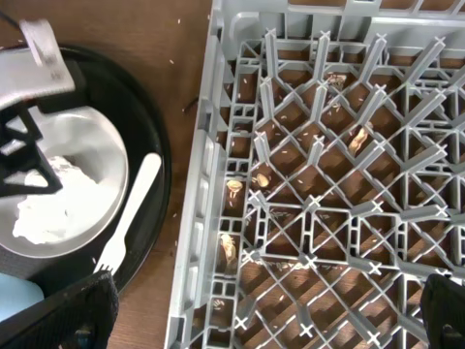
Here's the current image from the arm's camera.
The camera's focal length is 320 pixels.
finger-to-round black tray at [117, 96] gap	15.1 inches
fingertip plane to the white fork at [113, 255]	8.3 inches
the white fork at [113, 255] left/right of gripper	Left
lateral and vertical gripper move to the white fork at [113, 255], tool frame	Left by 6.8 inches, then down by 6.3 inches
